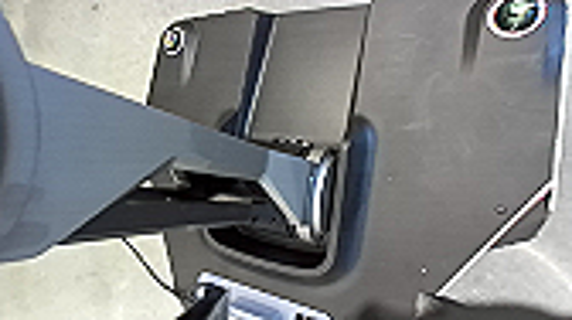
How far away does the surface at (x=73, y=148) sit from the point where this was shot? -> Somewhere near 0.131 metres.
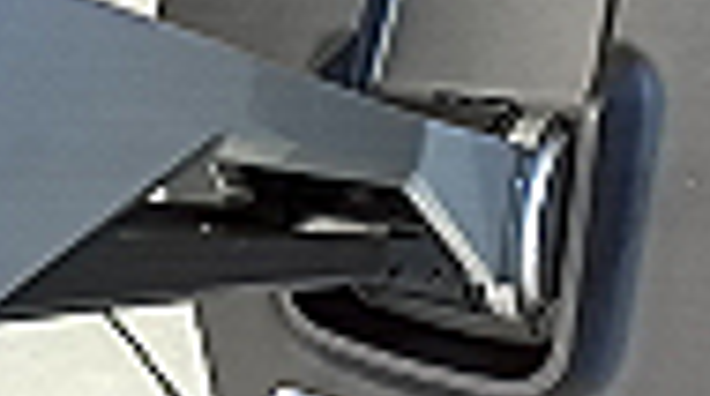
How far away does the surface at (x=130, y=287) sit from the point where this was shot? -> Somewhere near 0.201 metres.
